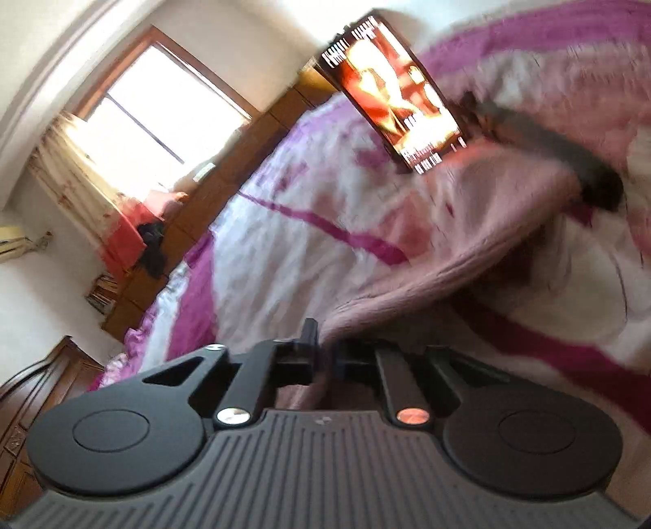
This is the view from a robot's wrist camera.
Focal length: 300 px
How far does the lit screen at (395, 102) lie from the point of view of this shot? 9.6 inches
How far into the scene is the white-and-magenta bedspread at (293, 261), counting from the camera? 12.4 inches
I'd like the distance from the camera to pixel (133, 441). 1.6 inches
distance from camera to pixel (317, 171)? 18.2 inches
